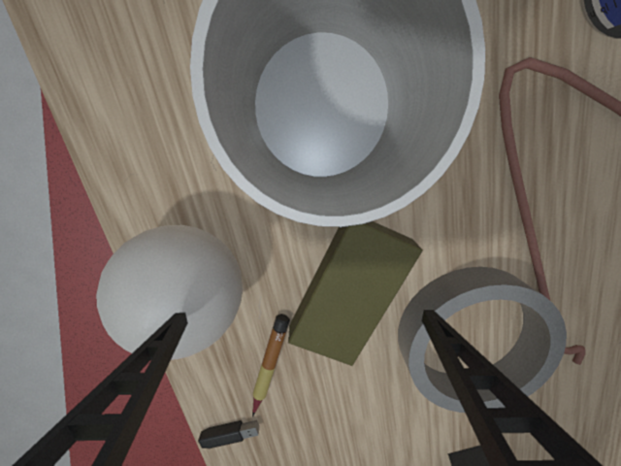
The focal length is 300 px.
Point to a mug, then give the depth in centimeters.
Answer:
(337, 99), 15.4 centimeters

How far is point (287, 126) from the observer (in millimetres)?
158

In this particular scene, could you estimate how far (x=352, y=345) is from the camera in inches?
7.22

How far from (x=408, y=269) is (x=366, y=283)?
0.025 m

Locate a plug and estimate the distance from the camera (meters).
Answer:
(227, 434), 0.219 meters

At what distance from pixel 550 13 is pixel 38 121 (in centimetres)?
100.5

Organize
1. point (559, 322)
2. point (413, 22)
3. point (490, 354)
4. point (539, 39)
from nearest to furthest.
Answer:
point (413, 22), point (539, 39), point (559, 322), point (490, 354)

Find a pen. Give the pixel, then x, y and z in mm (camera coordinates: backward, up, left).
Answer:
(270, 359), at (-199, -84, 27)

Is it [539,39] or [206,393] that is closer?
[539,39]

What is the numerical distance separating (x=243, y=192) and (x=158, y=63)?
76 millimetres

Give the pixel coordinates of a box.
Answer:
(352, 290)

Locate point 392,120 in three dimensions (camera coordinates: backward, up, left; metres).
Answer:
(-0.146, 0.054, -0.040)

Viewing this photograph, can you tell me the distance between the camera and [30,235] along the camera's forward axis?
83.8 cm

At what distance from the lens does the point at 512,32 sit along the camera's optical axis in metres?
0.149

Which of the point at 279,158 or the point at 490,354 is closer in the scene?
the point at 279,158

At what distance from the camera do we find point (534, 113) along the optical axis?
0.529 ft

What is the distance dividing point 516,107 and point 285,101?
4.83 inches

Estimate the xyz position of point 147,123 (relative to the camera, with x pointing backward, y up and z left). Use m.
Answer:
(-0.160, 0.058, 0.087)

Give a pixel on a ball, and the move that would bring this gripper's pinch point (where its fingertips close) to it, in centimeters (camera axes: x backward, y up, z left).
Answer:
[169, 287], offset (-0.1, 1.2, 5.6)

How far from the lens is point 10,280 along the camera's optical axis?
881mm

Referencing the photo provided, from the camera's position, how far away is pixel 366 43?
0.139 meters

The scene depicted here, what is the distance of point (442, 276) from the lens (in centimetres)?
19.0
